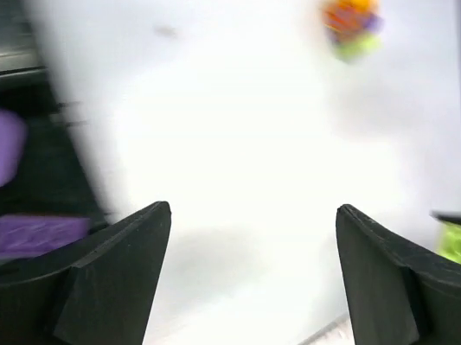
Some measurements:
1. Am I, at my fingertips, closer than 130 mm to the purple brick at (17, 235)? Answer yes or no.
No
